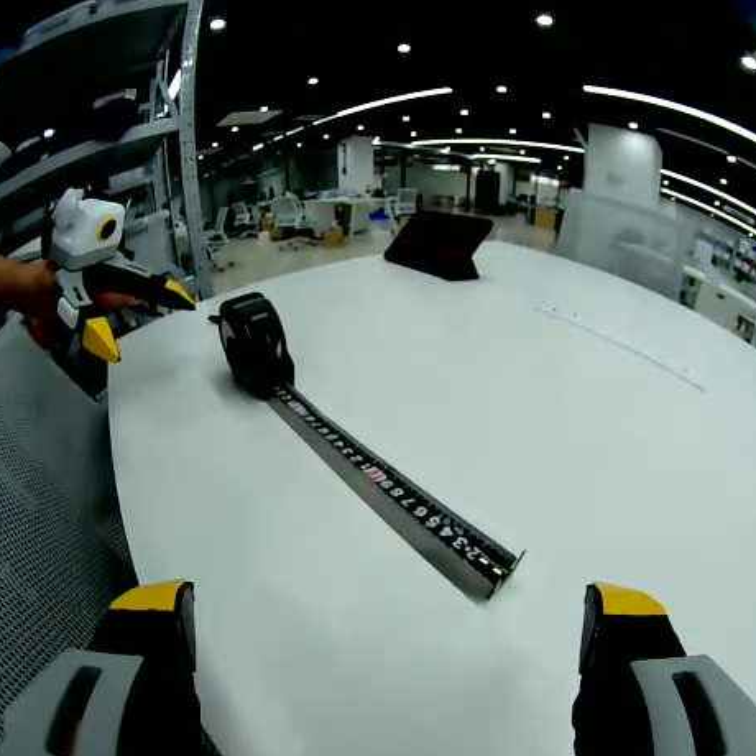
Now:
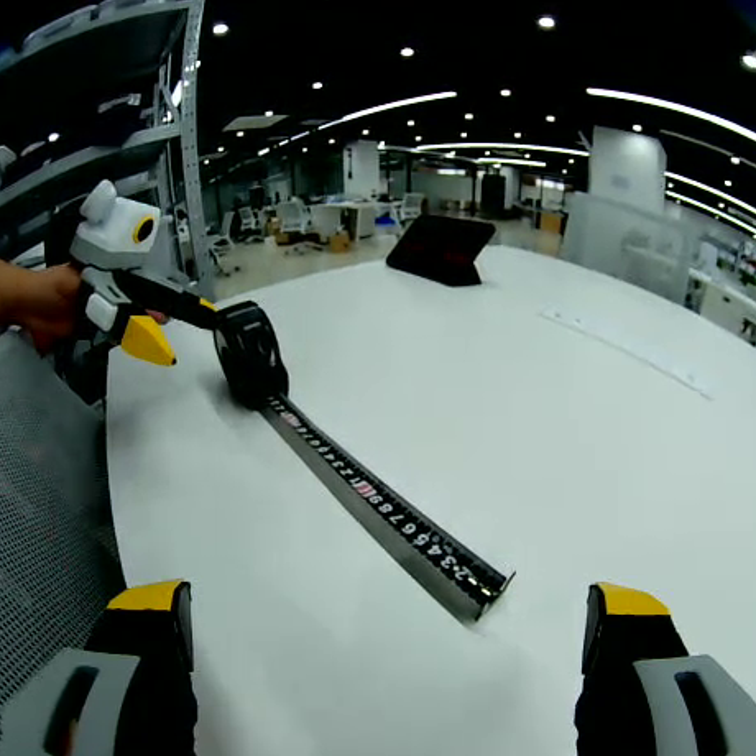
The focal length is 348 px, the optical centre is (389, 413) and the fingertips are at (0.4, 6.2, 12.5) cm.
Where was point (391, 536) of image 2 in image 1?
[404, 519]
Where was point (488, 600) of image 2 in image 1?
[501, 578]
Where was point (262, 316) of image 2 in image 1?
[268, 307]
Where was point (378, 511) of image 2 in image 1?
[390, 495]
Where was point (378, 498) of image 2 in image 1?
[389, 483]
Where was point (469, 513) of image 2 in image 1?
[477, 497]
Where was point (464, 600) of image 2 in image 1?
[476, 579]
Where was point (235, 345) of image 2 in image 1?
[242, 336]
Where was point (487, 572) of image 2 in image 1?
[498, 552]
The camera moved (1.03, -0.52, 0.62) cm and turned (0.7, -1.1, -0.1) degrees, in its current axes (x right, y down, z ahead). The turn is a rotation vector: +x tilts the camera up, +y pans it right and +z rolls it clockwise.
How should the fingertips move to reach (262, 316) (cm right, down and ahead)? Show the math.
In image 1: (268, 307)
Lens distortion: too large to triangulate
Estimated depth ≈ 27.9 cm
Right of the camera ≈ -11.0 cm
Down from the camera ≈ -8.4 cm
Offset = (right, down, depth) - fingertips = (-11.0, -8.4, 27.9) - (0.4, 6.2, 12.5) = (-11.4, -14.6, 15.4) cm
Would closing now pinch that exact spot? no
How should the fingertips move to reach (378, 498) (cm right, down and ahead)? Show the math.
In image 1: (389, 483)
Lens distortion: small
Corrected for the turn = (389, 483) rotated by (-0.7, 1.1, 0.1) degrees = (396, 487)
Shift in x = 396 - 378 = 18 px
Pixels from centre = 396 - 389 = 7 px
Depth = (focal length × move right - pixels from centre × move ahead) / shift = (348 × 1.03 - 7 × 0.62) / 18 = (358.44 - 4.34) / 18 = 354.1 / 18 = 19.7 cm
Right of the camera = (x - centre x) × depth / focal length = (378 - 389) × 19.7 / 348 = -0.6 cm
Down from the camera = (y - centre y) × depth / focal length = (498 - 413) × 19.7 / 348 = 4.8 cm
Offset = (right, down, depth) - fingertips = (-0.6, 4.8, 19.7) - (0.4, 6.2, 12.5) = (-1.0, -1.4, 7.2) cm
Would closing now pinch that exact spot? no
